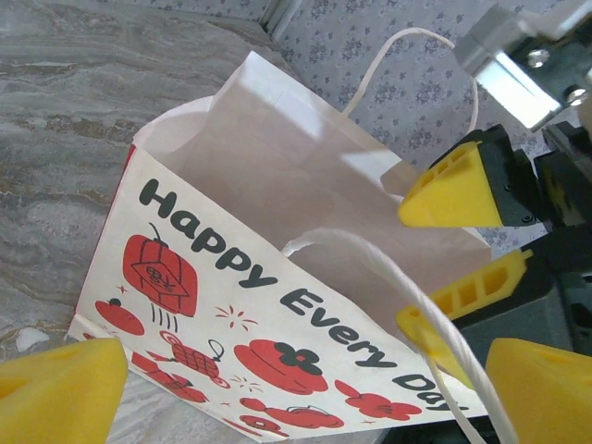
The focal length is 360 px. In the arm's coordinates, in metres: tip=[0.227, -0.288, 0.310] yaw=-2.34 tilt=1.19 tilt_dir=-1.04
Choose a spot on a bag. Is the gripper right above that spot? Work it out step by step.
Bag: pixel (287, 349)
Going straight down, the gripper lands: below the picture
Error right in the picture ≈ 0.049 m
Error up in the picture ≈ 0.037 m
Picture right, in the arm's axes = (cos(yaw), sin(yaw)) = (cos(-2.34), sin(-2.34)) = (-0.696, -0.718)
Picture up, in the arm's axes = (-sin(yaw), cos(yaw)) = (0.718, -0.696)
Move = error right × picture right + error up × picture up = 0.049 × (-0.696, -0.718) + 0.037 × (0.718, -0.696) = (-0.008, -0.061) m
New position = tip + move = (0.227, -0.288) + (-0.008, -0.061) = (0.219, -0.349) m
Distance to move = √((-0.008)² + (-0.061)²) = 0.062 m
Lined up (within 0.02 m)? 0.062 ≥ 0.02, so no
